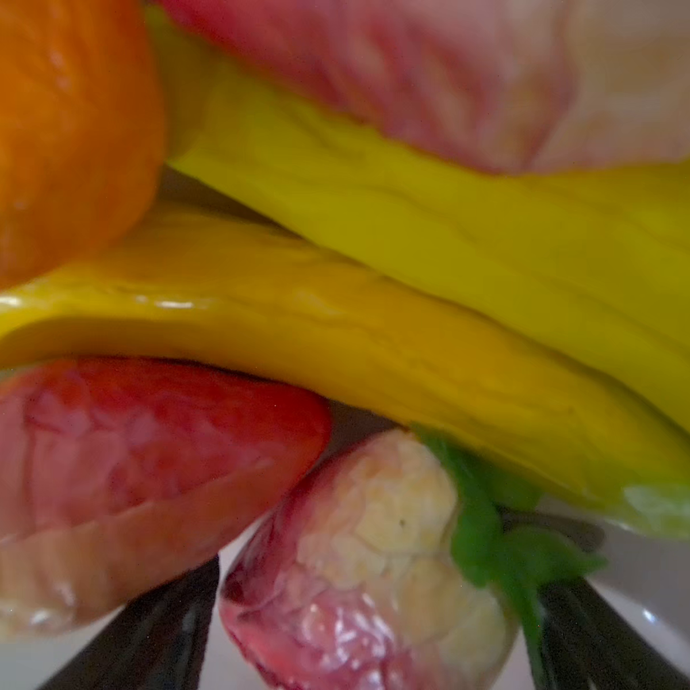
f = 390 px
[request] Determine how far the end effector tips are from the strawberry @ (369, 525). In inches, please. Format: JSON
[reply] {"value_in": 1.2}
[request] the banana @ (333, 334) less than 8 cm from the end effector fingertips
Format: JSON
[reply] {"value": true}
